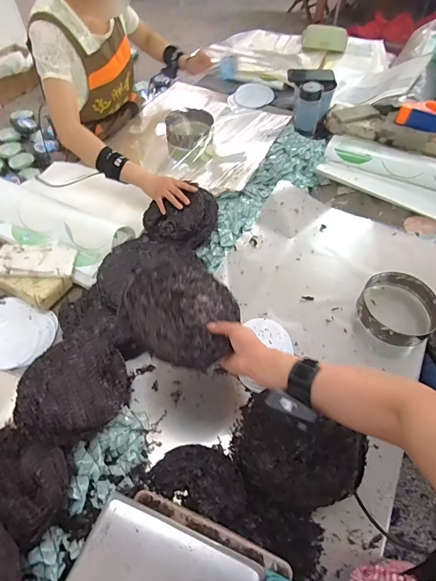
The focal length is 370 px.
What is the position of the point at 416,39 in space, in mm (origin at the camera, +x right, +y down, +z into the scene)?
(834, -1053, 1516)

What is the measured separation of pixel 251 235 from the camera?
1.000m

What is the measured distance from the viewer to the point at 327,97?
125.2cm

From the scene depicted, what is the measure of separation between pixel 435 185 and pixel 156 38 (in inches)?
44.44

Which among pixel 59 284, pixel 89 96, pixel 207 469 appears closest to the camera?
pixel 207 469

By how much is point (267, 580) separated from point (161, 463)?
10.71 inches

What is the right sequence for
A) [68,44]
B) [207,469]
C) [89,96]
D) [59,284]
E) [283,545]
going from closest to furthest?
[283,545], [207,469], [59,284], [68,44], [89,96]

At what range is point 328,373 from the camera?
1.587 feet

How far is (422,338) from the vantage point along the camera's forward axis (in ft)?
2.719

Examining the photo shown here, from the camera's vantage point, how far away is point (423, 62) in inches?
52.95

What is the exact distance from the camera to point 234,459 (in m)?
0.673

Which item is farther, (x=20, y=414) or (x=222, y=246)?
(x=222, y=246)

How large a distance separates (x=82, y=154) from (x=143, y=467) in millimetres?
805

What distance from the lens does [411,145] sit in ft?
4.057

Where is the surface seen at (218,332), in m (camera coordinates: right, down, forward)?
(0.001, 0.069, 0.600)

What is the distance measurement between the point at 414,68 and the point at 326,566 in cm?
156.3

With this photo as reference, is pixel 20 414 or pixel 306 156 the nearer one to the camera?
pixel 20 414

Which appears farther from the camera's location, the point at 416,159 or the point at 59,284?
the point at 416,159

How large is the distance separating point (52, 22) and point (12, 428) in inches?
40.07

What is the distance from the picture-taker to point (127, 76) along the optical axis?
48.39 inches

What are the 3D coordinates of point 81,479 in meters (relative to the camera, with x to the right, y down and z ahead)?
(-0.238, 0.330, 0.648)

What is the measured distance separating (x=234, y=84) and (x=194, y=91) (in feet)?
0.551

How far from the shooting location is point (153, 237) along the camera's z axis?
997mm
